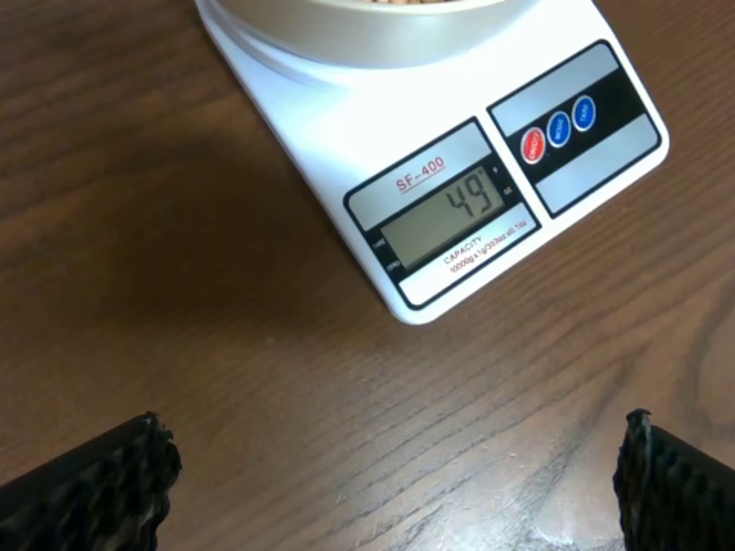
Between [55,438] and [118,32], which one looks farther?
[118,32]

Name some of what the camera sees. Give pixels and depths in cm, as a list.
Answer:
- scale (441,169): 20.3 cm

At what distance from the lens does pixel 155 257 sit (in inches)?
8.21

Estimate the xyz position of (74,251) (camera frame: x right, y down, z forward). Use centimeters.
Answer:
(-11.7, -1.0, 20.6)

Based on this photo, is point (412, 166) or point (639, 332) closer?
point (412, 166)

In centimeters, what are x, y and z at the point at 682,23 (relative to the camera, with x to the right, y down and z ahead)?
(16.4, -13.2, 24.6)

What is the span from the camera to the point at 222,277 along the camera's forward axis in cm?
21.0

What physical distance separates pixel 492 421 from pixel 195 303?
13.5 centimetres

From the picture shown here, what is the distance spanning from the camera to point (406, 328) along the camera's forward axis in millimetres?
214

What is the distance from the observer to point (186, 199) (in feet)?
0.698

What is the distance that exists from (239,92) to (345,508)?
182 millimetres

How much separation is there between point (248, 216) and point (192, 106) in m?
0.054

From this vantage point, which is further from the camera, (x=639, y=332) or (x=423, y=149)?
(x=639, y=332)

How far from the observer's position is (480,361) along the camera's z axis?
0.705 feet

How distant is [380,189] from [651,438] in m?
0.137

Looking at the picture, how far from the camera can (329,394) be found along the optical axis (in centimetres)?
20.7

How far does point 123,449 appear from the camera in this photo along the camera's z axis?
0.088 meters

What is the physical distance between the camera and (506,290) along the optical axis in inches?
8.67
